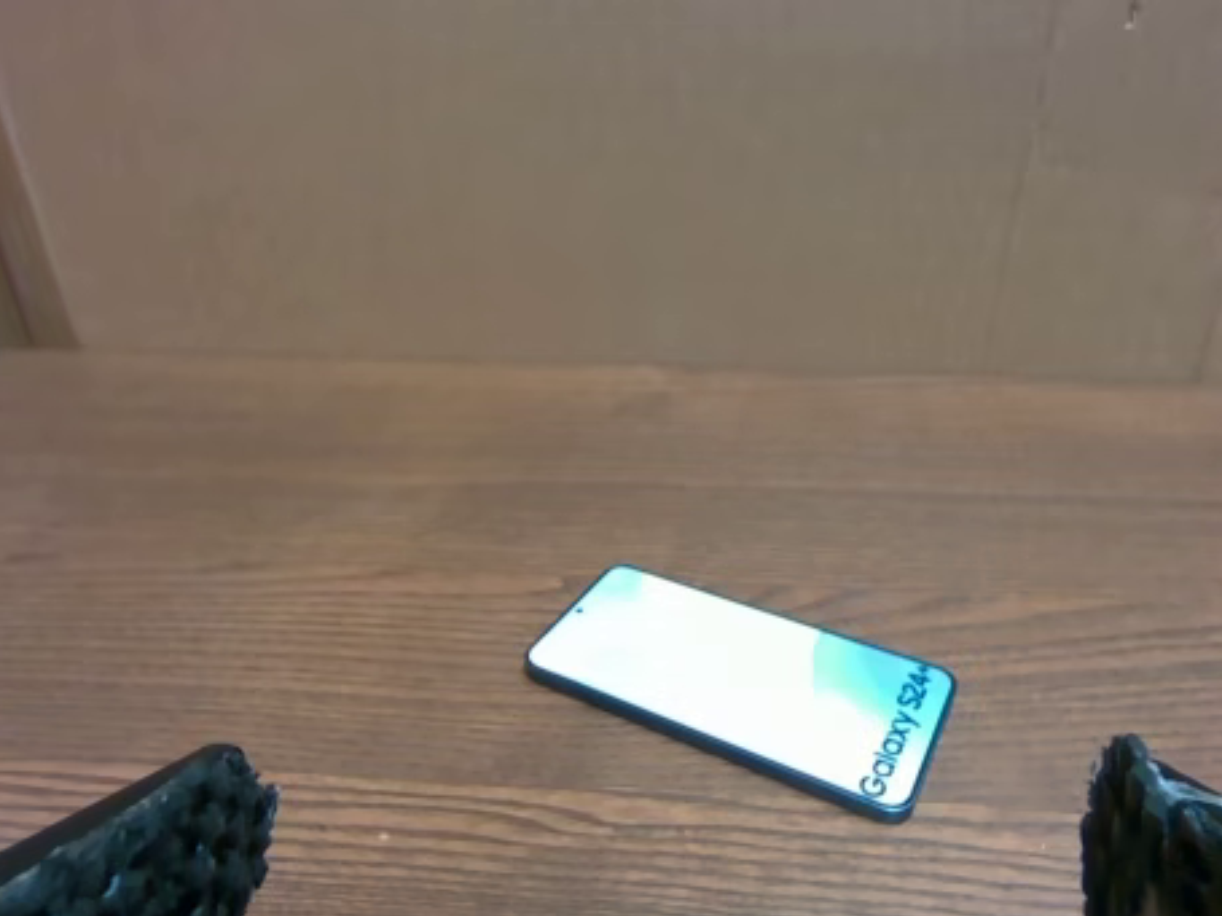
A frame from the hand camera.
### How much does the phone measure along its longest side? Report lengths in millimeters.
159 mm

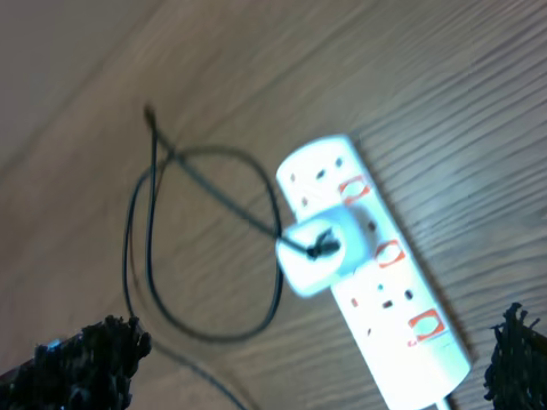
### How much does the plug near <334, 233> measure along its longest side? Report lengths in millimeters.
65 mm

